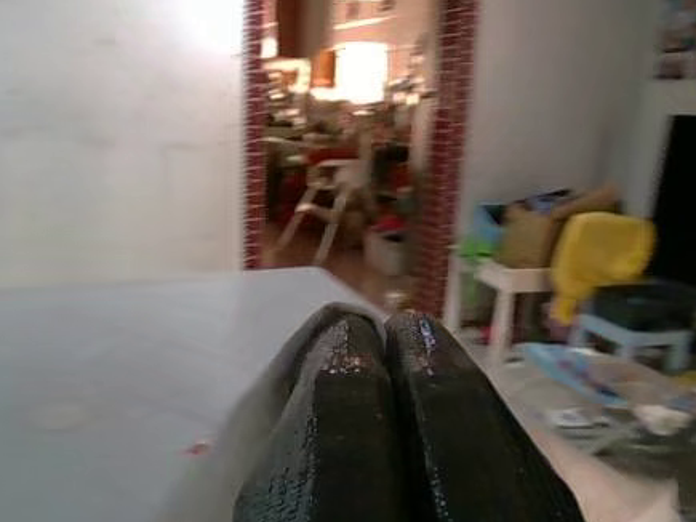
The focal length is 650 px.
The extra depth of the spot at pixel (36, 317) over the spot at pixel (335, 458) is 71.7cm.
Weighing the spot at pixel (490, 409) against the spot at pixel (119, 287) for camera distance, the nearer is the spot at pixel (490, 409).
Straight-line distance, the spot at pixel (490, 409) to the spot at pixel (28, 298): 87.7cm.
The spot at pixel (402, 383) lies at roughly 7.5cm from the camera.
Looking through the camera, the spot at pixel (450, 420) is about 6.6cm away.
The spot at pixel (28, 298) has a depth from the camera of 83.1cm.
